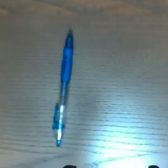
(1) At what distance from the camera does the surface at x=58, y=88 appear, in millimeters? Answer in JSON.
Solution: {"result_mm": 308}
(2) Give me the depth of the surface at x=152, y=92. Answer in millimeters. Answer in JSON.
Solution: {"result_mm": 301}
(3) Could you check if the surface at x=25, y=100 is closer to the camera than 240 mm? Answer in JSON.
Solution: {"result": false}
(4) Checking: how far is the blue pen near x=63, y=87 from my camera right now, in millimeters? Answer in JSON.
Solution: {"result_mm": 302}
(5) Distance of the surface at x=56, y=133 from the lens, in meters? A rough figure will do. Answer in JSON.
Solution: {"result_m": 0.32}
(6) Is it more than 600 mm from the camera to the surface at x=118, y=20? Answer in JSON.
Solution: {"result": false}
